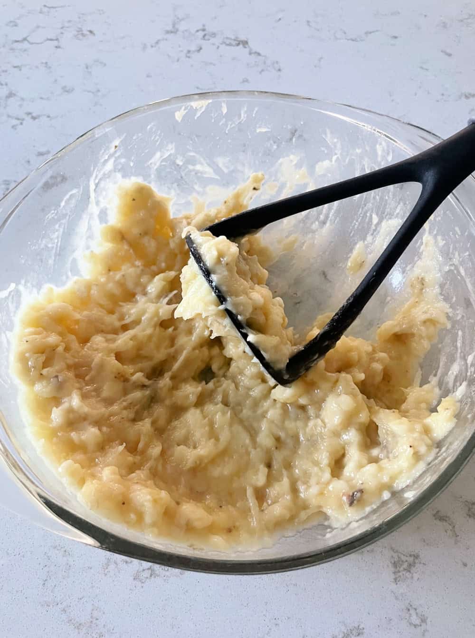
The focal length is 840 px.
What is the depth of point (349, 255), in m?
0.387
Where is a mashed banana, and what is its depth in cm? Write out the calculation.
Pixel: (208, 395)
Edges: (17, 331), (431, 452)
Size in the image = √((431 - 17)² + (452 - 331)²) = 431 px
True size ≈ 17.0 cm
Depth = focal length × true size / size in the image = 840 × 17.0 / 431 = 33.1 cm
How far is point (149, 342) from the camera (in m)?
0.349
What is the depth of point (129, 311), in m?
0.356
